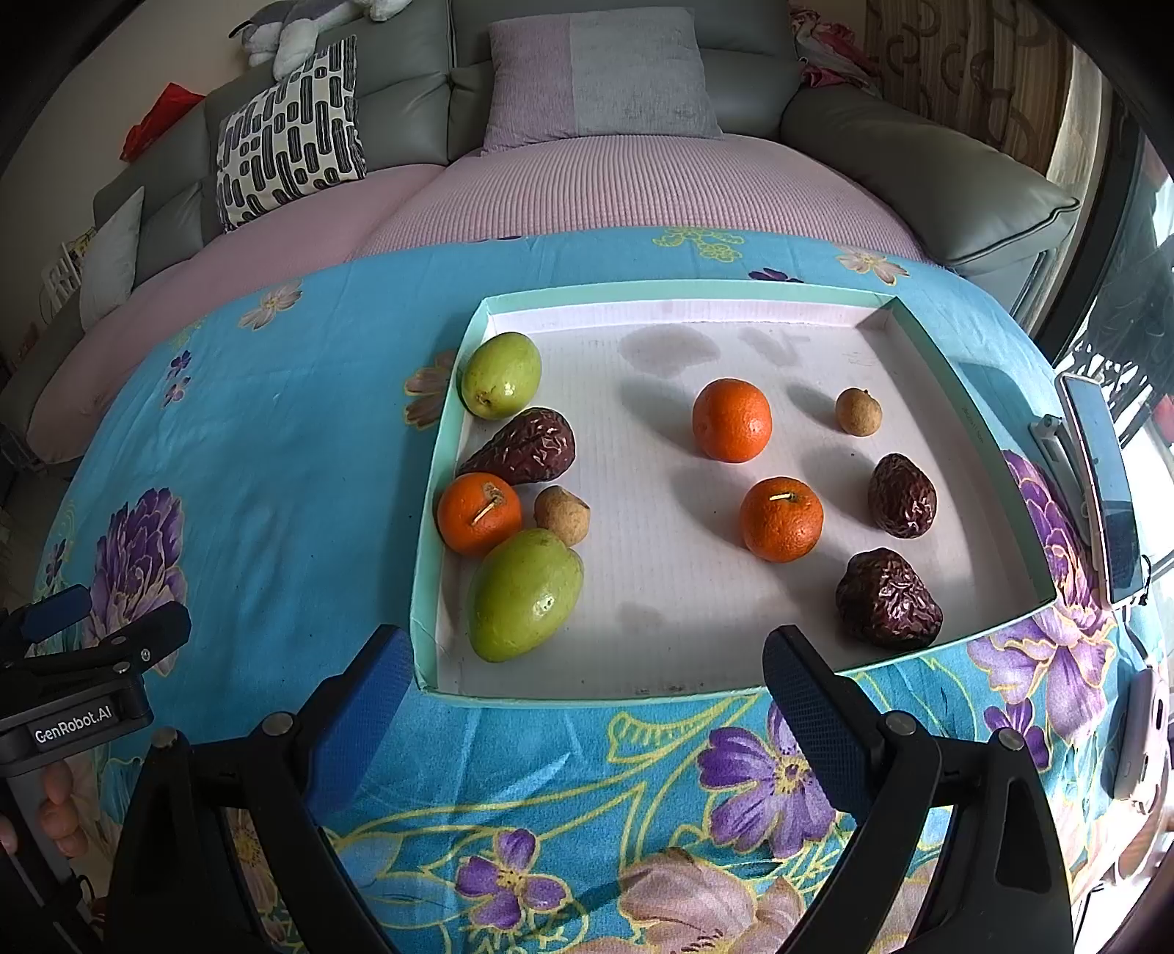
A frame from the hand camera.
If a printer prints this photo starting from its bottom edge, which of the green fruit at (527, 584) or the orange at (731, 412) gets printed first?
the green fruit
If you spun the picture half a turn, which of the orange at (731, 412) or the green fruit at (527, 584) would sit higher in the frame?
the green fruit
